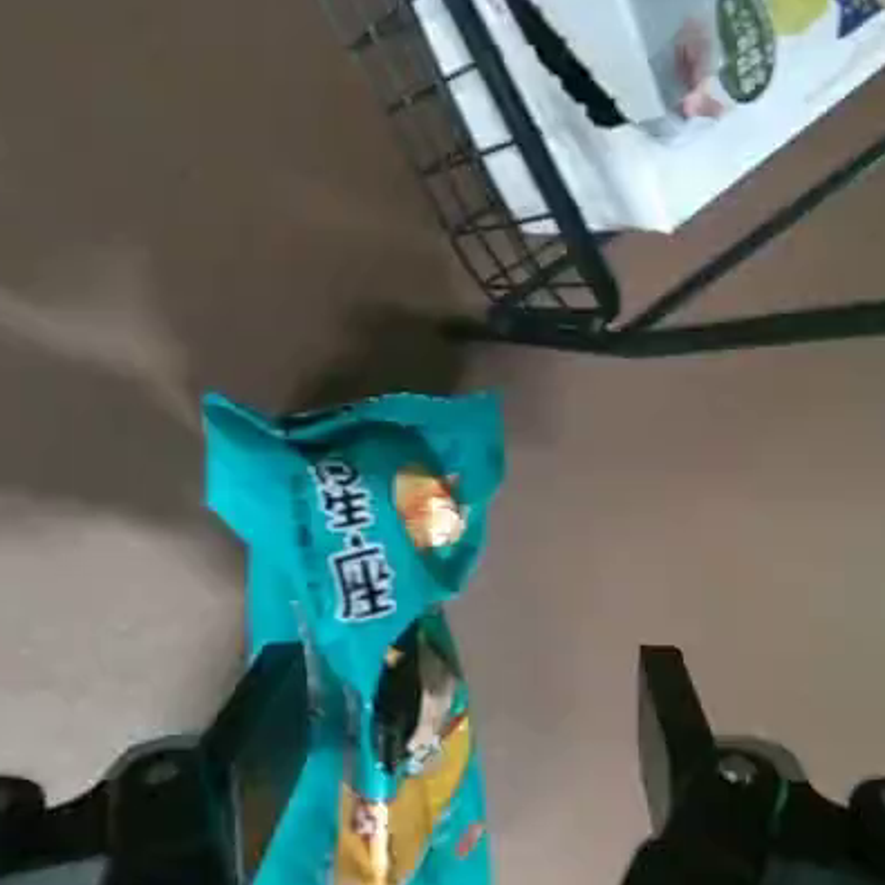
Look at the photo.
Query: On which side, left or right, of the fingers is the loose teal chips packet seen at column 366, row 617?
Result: left
